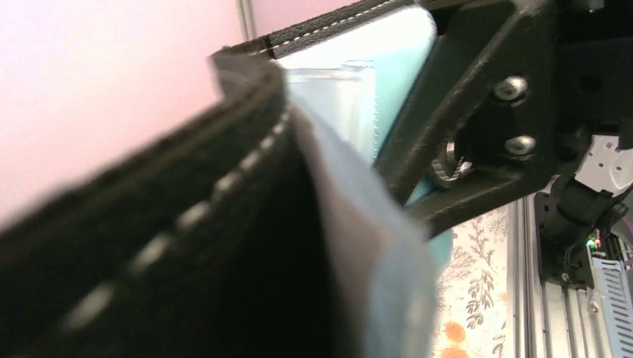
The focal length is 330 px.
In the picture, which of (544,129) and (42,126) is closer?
(544,129)

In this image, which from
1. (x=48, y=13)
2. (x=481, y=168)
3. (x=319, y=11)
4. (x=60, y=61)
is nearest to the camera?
(x=481, y=168)

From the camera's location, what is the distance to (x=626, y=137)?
0.105 metres

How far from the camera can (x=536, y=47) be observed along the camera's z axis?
3.52 inches

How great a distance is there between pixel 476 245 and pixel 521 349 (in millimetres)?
171

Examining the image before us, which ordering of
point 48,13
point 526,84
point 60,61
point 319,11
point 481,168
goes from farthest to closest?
point 319,11 > point 60,61 > point 48,13 > point 481,168 > point 526,84

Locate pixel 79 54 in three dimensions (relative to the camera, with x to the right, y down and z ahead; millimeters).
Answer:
(-372, -196, 516)

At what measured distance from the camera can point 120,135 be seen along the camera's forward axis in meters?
0.621

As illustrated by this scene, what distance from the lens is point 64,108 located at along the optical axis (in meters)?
0.516

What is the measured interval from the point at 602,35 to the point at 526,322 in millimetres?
508

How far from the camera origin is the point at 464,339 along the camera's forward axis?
465 mm

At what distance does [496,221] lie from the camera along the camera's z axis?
24.16 inches

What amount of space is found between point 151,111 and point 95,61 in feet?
0.482

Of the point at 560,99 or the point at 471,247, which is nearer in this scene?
the point at 560,99

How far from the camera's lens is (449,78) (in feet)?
0.291

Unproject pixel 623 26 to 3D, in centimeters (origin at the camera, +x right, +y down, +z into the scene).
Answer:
(8.2, -4.1, 8.9)

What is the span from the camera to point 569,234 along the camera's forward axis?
53.0 centimetres

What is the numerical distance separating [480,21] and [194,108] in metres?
0.787

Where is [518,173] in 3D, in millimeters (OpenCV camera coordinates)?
(67, -2, 110)

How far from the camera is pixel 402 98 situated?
0.096m

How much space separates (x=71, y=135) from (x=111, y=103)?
0.089 meters

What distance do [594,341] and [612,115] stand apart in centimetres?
51.3

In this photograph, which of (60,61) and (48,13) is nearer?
(48,13)
